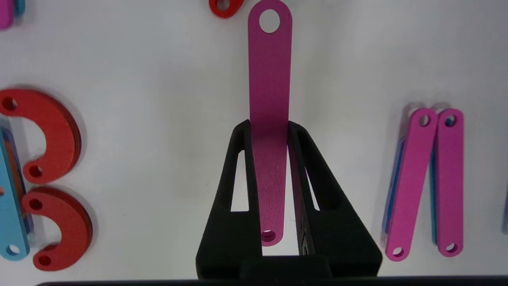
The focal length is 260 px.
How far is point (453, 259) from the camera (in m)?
0.231
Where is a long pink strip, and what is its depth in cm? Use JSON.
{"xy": [450, 131], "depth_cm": 19.1}
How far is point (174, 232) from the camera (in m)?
0.214
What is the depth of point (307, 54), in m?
0.185
